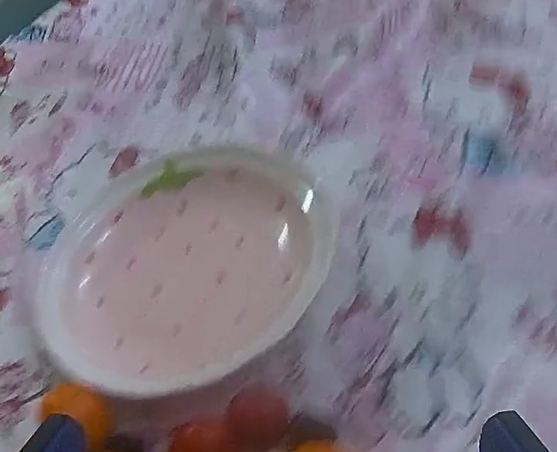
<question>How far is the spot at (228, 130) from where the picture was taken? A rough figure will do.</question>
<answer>38 centimeters</answer>
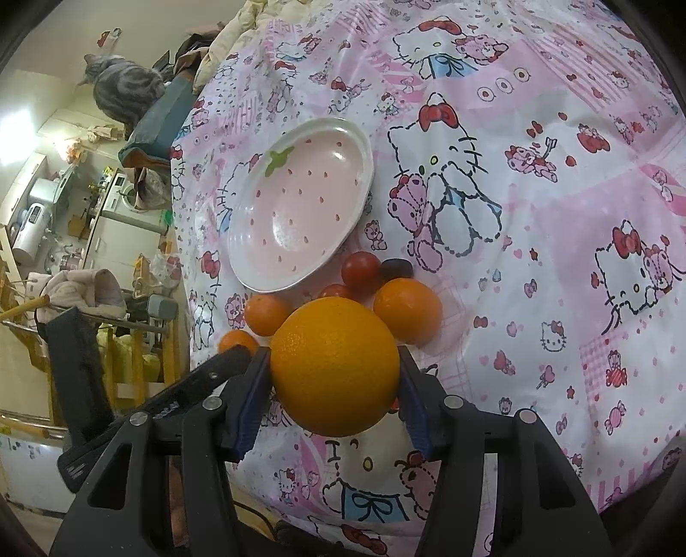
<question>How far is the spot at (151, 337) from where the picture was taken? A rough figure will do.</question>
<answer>182 centimeters</answer>
